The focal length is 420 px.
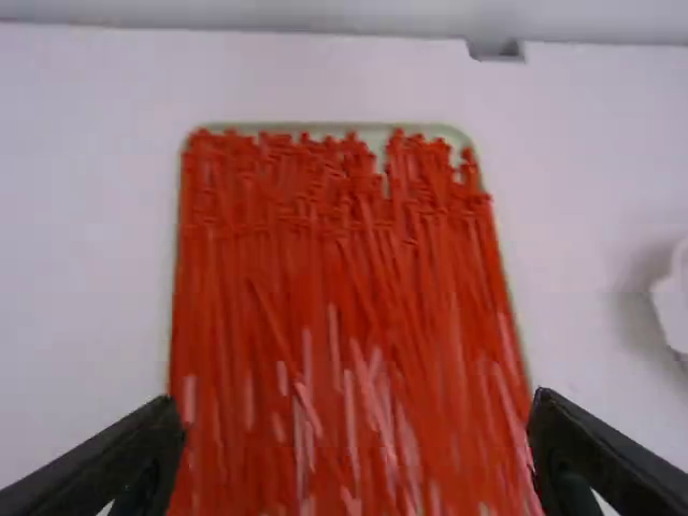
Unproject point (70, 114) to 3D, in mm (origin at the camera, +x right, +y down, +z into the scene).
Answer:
(-245, -128, 360)

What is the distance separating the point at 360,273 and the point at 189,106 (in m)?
0.222

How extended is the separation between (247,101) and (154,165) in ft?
0.346

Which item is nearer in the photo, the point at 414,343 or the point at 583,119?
the point at 414,343

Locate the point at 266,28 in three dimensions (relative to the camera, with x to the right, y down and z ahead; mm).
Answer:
(-94, -251, 447)

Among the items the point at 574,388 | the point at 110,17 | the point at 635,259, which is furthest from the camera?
the point at 110,17

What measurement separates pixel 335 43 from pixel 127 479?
455mm

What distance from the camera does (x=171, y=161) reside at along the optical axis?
354 millimetres

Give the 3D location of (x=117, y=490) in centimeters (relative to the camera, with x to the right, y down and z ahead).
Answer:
(-3.9, 3.8, 6.9)

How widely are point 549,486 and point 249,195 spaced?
0.990 feet

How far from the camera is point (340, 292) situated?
31.7 centimetres

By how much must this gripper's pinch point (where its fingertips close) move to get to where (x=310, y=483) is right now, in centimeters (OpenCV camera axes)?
(-2.8, 10.7, 17.2)

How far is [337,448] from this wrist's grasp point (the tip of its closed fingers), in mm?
203

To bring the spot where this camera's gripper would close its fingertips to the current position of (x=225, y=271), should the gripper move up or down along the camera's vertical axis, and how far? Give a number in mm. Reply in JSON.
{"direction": "up", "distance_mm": 27}

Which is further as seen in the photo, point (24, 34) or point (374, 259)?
point (24, 34)

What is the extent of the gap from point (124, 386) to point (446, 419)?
0.222m

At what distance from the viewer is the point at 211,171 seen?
1.139 feet

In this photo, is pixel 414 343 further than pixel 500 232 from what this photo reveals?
No

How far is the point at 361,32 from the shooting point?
0.466m

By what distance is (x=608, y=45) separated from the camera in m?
0.496

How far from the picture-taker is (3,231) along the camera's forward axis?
310mm

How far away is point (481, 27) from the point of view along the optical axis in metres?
0.475

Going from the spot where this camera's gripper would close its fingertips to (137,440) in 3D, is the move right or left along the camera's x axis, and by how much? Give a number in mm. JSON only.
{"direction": "left", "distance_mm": 39}

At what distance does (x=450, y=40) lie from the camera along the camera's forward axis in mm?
466

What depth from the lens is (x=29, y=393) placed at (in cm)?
27.0

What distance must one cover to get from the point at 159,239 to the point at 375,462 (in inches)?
9.02

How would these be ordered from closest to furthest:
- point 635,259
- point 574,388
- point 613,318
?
point 574,388 → point 613,318 → point 635,259
